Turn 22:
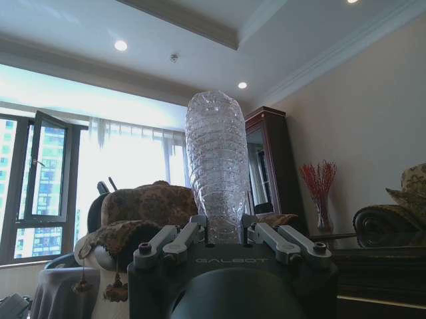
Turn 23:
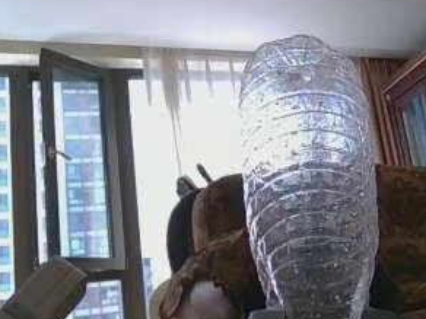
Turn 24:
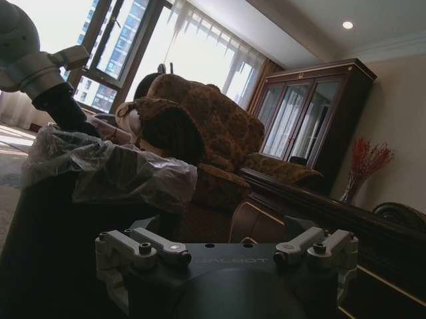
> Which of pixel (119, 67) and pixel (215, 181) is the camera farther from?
pixel (119, 67)
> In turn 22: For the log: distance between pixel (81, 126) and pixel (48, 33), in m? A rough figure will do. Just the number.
1.5
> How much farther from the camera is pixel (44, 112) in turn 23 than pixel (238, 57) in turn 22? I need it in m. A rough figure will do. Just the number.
0.7
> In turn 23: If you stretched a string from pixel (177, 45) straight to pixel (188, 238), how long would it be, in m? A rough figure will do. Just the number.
2.3
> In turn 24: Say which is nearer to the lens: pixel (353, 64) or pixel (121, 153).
pixel (121, 153)
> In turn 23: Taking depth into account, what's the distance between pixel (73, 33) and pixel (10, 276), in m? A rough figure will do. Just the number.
1.5
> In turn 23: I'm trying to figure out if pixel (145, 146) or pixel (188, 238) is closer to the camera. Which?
pixel (188, 238)
